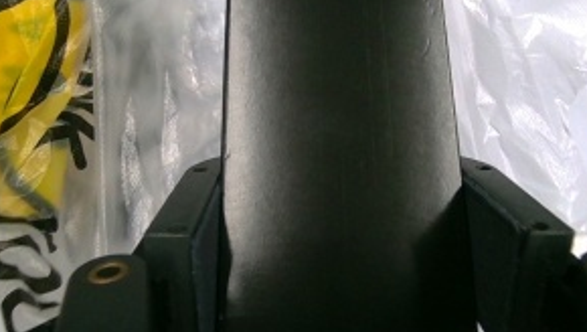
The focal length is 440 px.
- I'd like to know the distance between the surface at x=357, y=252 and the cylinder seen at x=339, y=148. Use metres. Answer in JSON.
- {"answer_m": 0.020}
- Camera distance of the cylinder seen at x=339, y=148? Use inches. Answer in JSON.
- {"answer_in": 3.4}
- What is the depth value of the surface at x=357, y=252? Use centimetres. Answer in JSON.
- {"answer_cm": 8.2}
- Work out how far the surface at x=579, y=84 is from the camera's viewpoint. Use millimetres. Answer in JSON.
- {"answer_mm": 226}
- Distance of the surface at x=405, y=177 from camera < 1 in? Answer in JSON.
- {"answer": false}
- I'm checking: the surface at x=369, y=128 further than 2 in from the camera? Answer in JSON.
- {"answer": true}
